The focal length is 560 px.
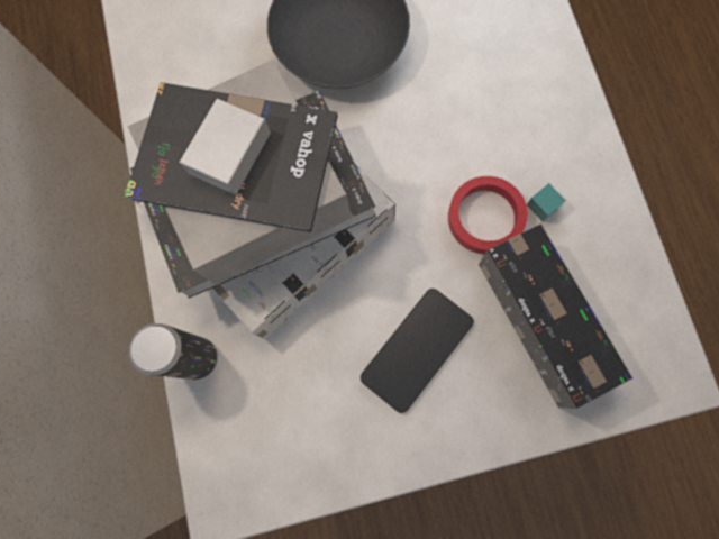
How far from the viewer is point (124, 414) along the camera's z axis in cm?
104.6

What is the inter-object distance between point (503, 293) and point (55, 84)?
965 millimetres

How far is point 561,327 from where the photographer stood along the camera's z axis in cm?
62.3

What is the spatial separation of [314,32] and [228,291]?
403 millimetres

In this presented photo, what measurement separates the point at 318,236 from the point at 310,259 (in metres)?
0.03

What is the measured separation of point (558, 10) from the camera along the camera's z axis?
31.43 inches

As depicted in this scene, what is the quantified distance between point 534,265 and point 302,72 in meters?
0.41

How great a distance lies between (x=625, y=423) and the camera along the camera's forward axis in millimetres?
663

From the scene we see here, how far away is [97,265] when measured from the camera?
1.09 metres

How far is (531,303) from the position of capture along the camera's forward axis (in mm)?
631

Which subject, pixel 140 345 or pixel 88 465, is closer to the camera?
pixel 140 345

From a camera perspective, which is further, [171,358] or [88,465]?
[88,465]

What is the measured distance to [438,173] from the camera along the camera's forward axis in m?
0.75

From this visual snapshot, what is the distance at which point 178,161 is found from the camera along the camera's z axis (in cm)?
56.9

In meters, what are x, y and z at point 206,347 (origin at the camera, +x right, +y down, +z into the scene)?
(-0.179, 0.091, 0.665)

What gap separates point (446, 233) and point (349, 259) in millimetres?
132

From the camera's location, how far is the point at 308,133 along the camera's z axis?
56.9cm

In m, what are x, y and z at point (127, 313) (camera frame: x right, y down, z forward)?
(-0.474, 0.091, 1.172)

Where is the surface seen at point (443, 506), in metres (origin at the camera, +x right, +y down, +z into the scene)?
(0.200, 0.565, 1.323)

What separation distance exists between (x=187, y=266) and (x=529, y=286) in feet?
1.27
